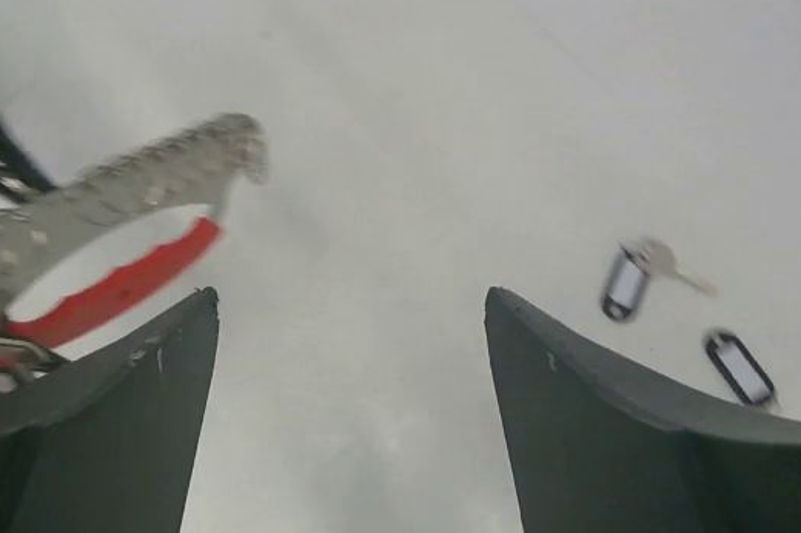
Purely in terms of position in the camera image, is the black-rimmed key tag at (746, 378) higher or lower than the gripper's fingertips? lower
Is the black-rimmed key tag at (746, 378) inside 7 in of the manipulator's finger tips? no
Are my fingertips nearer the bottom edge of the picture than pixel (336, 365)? no
